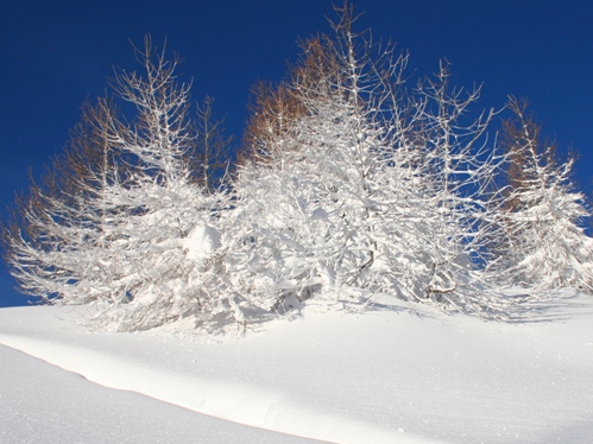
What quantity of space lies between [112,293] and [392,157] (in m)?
5.16

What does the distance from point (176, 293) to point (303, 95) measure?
18.1 ft

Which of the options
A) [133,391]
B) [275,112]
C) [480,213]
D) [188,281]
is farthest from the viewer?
[275,112]

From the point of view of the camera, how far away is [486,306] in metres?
6.93

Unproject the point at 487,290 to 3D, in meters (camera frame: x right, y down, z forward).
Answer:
(3.09, 1.10, 7.13)

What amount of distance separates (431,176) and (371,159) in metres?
1.10

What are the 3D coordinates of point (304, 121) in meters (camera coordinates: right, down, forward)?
(0.18, -1.93, 8.96)

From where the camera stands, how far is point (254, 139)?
14.0 m

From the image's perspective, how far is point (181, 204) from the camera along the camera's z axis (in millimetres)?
6091

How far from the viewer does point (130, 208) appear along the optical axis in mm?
7066

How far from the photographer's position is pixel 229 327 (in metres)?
5.59

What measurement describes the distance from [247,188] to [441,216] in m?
3.12

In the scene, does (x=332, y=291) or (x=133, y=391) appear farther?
(x=332, y=291)

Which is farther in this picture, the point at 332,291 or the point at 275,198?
the point at 275,198

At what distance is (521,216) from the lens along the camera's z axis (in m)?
13.9

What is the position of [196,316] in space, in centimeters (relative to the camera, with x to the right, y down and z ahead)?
(-126, 120, 580)

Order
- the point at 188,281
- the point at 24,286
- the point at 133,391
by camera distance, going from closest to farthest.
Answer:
the point at 133,391, the point at 188,281, the point at 24,286

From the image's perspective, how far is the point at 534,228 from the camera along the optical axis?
50.0ft

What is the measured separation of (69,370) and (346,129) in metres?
5.66

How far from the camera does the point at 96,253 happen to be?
6.29 metres

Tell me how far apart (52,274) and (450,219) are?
7154mm

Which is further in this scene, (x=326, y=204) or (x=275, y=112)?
(x=275, y=112)

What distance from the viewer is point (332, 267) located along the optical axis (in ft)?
23.1
